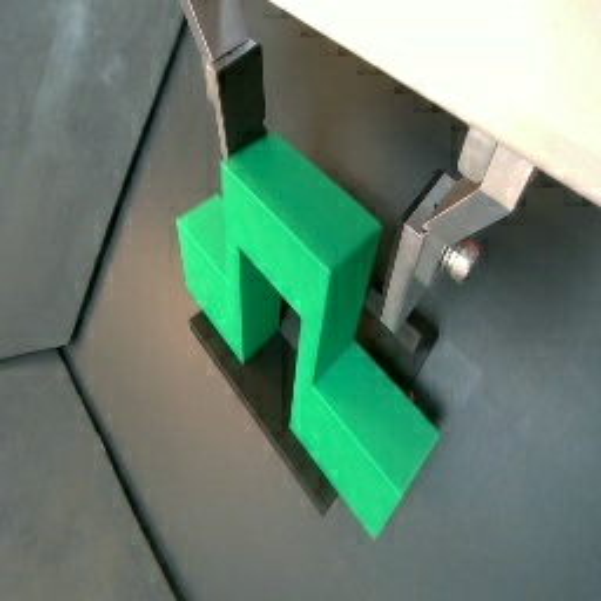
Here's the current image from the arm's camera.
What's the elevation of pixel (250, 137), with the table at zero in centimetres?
8.2cm.
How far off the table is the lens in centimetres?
20.6cm.
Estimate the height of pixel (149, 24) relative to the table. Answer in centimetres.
2.2cm.
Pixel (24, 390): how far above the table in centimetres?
3.2cm.
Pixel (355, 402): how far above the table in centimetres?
5.1cm.
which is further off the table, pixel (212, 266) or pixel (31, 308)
Pixel (212, 266).
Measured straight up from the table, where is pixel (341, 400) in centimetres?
5.4cm.
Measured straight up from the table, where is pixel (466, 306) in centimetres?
0.0cm.
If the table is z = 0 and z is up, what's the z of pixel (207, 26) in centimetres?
11.2cm.
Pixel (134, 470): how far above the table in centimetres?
0.0cm.
